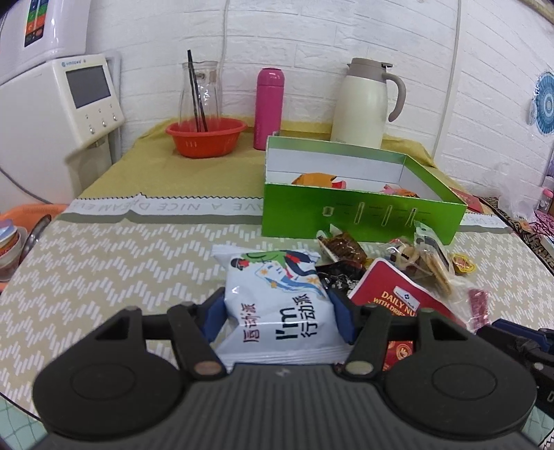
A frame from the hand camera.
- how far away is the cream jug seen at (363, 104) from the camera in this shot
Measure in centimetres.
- Estimated at 53.1 centimetres.
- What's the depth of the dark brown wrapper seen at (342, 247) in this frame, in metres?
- It's 0.264 metres away.
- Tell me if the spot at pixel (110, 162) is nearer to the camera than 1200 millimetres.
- yes
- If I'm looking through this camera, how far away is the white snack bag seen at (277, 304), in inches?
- 5.0 inches or so.
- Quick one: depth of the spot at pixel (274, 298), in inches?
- I'd say 5.2 inches.
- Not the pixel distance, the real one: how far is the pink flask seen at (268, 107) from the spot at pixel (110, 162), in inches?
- Close to 19.6 inches.
